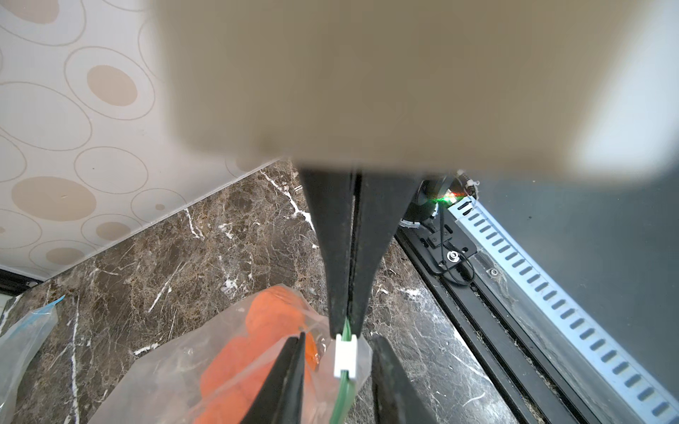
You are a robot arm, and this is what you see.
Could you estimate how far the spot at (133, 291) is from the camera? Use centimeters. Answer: 41.6cm
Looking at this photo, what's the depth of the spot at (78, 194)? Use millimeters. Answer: 459mm
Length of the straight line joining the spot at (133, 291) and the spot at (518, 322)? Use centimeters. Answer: 58.5cm
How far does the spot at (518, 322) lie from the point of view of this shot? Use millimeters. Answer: 276mm
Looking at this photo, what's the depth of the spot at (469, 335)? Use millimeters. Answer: 281mm
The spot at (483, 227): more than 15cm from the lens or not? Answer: yes
